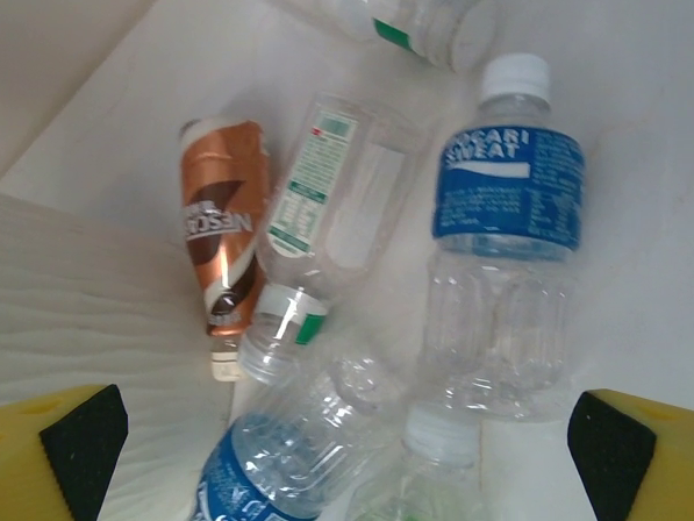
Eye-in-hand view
Q: A crop window starts centred on the image; to move it farther from the blue-label bottle at <507, 229>, should it slide left or right?
A: left
Q: If a portrait-mode effect kept the foreground crisp and blurred the background, which of the blue-label bottle at <507, 229> or the brown bottle at <221, 229> would end up sharper?
A: the blue-label bottle
Q: After rotating the photo 90 degrees clockwise, is the brown bottle at <221, 229> lower or higher than the blue-label bottle at <507, 229>?
A: higher
